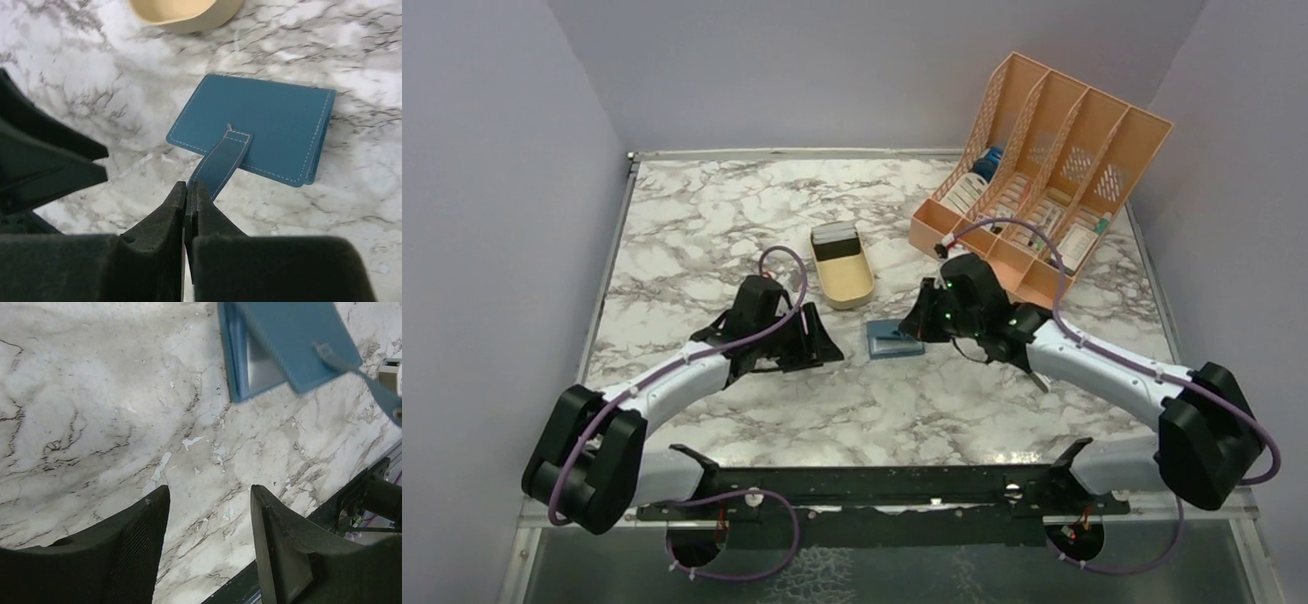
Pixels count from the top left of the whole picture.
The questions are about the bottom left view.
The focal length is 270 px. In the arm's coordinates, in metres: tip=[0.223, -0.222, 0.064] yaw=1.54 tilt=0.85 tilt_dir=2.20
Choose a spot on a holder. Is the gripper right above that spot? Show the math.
Holder: at (287, 337)
Where the gripper would land: (158, 460)
Gap right in the picture ≈ 0.075 m
Gap up in the picture ≈ 0.078 m
Picture right, in the arm's axes = (cos(yaw), sin(yaw)) = (cos(1.54), sin(1.54)) = (0.031, 1.000)
Picture up, in the arm's axes = (-sin(yaw), cos(yaw)) = (-1.000, 0.031)
Move = gap right * picture right + gap up * picture up = 0.075 * (0.031, 1.000) + 0.078 * (-1.000, 0.031) = (-0.076, 0.077) m
Target = tip + move = (0.223, -0.222) + (-0.076, 0.077) = (0.147, -0.145) m
Distance to move = sqrt((-0.076)^2 + 0.077^2) = 0.108 m
Lined up (within 0.02 m)? 0.108 >= 0.02, so no
